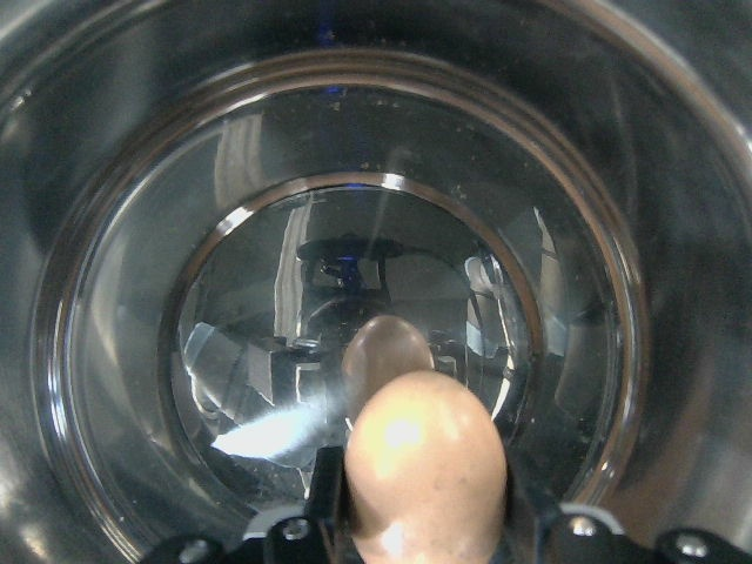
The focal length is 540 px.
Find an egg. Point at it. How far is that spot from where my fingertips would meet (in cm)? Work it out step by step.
Where the fingertips would meet: at (421, 479), depth ~ 16.0 cm
Egg: at (424, 455), depth ~ 13.0 cm
Forward = object depth - fingertip depth = 13.0 - 16.0 = -3.0 cm
Right of the fingertips ~ -0.1 cm
Down from the fingertips ~ -1.7 cm
Distance = sqrt(forward**2 + right**2 + down**2) = sqrt((-3.0)**2 + (-0.1)**2 + (-1.7)**2) = 3.4 cm
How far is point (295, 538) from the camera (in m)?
0.108
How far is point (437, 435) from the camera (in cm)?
13.2
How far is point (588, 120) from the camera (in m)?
0.155
